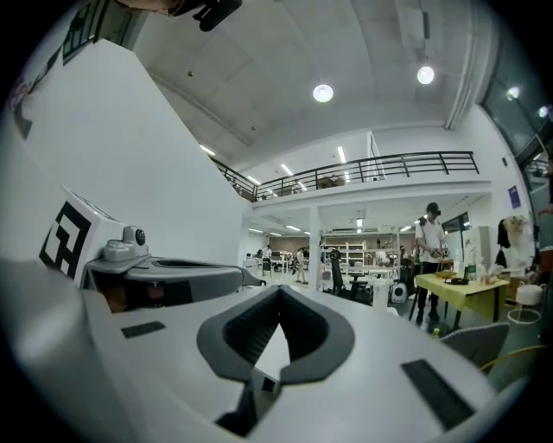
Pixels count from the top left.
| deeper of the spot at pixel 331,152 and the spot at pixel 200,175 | spot at pixel 331,152 |
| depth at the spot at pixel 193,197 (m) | 1.58 |
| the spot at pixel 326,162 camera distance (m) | 5.78 |
